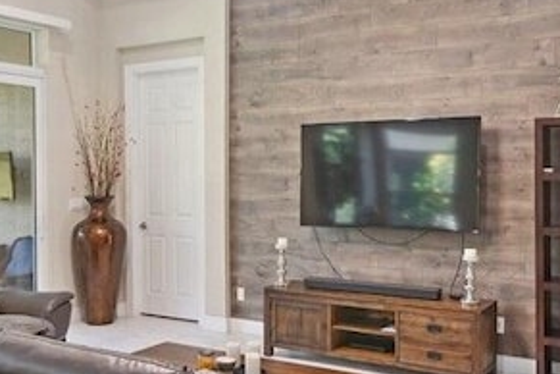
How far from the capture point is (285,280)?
17.7 feet

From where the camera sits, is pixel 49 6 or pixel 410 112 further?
pixel 49 6

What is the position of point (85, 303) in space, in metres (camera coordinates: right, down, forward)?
(-1.70, 1.01, 6.04)

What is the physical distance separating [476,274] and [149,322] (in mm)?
2908

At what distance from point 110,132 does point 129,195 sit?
0.61 meters

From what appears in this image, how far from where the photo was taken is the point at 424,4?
478 cm

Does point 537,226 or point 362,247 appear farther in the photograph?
point 362,247

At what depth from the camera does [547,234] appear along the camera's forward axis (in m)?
4.21

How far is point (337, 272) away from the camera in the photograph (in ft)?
17.2

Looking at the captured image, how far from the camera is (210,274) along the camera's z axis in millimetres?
5812

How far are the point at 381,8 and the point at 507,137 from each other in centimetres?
130

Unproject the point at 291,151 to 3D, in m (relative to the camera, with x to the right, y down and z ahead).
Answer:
(0.09, -0.29, 5.43)

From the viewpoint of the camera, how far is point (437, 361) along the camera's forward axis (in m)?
4.40

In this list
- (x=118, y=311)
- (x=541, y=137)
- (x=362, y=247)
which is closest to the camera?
(x=541, y=137)

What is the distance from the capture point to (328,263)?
17.3 feet

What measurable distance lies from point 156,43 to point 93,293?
2.25 meters

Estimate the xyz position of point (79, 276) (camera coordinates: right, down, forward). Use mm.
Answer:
(-1759, 776, 6056)

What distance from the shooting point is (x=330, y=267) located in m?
5.26

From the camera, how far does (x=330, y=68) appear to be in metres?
5.20

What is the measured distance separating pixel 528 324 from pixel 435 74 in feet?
5.81

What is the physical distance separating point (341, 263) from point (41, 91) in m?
2.93

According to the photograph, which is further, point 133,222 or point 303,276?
point 133,222

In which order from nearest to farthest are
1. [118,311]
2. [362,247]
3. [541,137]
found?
[541,137]
[362,247]
[118,311]
